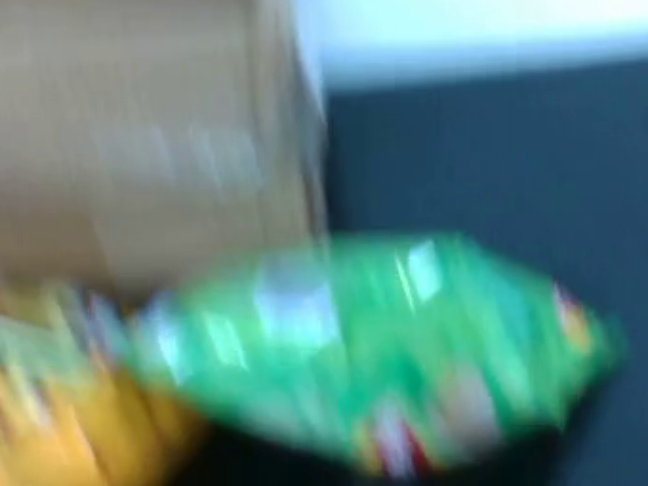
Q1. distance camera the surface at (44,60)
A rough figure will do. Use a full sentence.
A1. Relative to the camera, the surface at (44,60) sits at a depth of 0.43 m.

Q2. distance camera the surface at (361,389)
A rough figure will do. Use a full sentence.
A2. Relative to the camera, the surface at (361,389) sits at a depth of 0.44 m.

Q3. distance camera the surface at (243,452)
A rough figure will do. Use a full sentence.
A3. Relative to the camera, the surface at (243,452) sits at a depth of 0.49 m.

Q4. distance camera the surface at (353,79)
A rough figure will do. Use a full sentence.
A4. Relative to the camera, the surface at (353,79) sits at a depth of 0.66 m.

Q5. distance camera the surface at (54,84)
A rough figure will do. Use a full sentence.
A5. Relative to the camera, the surface at (54,84) sits at a depth of 0.43 m.

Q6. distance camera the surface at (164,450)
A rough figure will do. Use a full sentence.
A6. Relative to the camera, the surface at (164,450) sits at a depth of 0.45 m.

